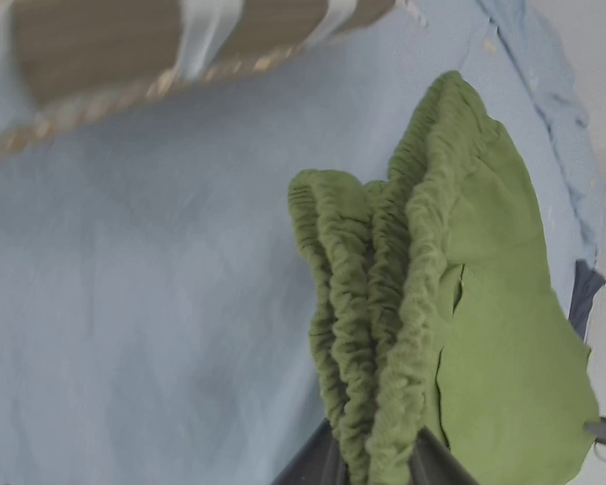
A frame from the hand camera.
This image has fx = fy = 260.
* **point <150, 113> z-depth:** 9.7 cm
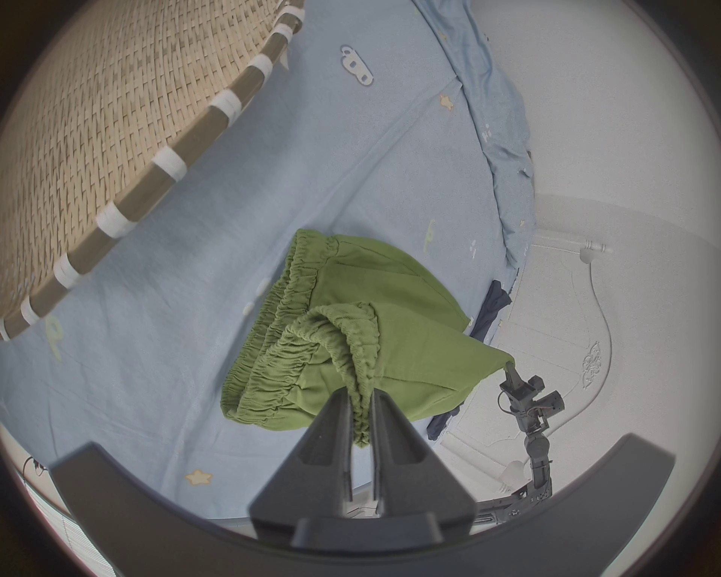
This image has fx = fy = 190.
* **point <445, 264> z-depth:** 32.6 cm
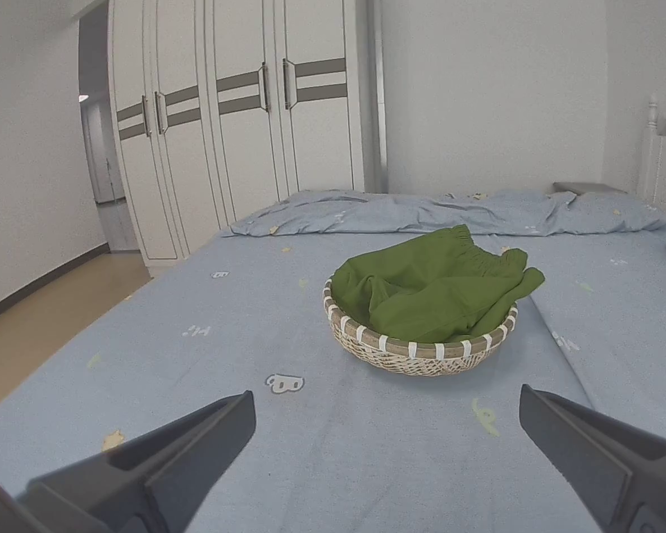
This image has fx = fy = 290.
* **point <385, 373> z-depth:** 36.6 cm
